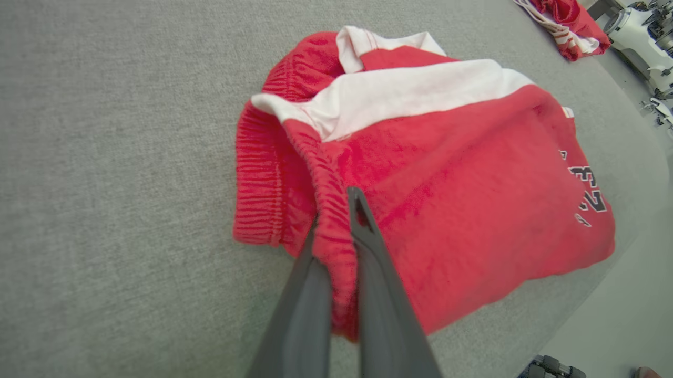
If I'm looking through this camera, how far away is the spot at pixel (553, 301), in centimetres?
Roughly 17.9cm.
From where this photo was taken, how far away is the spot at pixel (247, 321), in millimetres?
Roughly 107mm.
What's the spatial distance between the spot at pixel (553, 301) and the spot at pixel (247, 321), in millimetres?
Roughly 209mm.
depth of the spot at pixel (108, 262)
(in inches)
Roughly 3.8in.
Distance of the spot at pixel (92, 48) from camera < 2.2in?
No.
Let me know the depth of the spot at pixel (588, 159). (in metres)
Roughly 0.253m.
